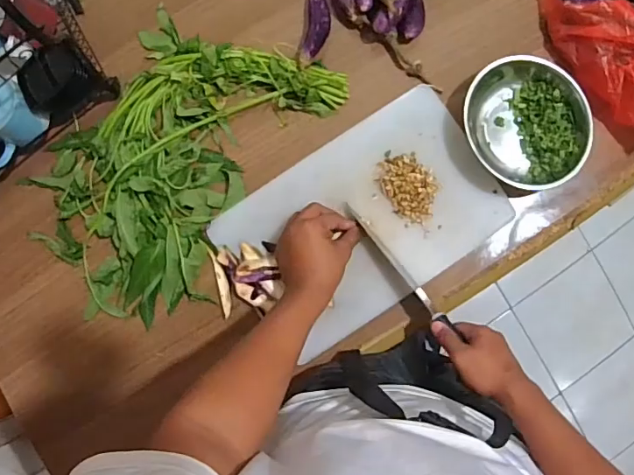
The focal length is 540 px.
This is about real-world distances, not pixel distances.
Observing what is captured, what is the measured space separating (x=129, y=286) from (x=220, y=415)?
356 mm

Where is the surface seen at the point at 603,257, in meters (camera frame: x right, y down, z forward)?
(0.823, 0.061, 1.396)

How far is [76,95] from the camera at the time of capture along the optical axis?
2.222 feet

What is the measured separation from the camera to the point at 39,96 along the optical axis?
646 millimetres

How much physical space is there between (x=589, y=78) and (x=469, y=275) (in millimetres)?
337

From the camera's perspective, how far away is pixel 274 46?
0.708m

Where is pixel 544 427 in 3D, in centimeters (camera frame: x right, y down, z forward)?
(23.2, 19.6, 49.3)

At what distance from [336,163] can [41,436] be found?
0.630 metres

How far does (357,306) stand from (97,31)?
576 mm

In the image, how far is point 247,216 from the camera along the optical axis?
717 mm

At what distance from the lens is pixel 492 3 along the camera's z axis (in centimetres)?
71.9

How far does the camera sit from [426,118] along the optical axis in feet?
2.360

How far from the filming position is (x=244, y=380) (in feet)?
1.537

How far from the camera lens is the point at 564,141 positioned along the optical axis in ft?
2.244

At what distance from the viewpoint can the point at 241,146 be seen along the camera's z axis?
732 millimetres

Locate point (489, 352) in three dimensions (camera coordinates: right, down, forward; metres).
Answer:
(0.198, 0.134, 0.590)
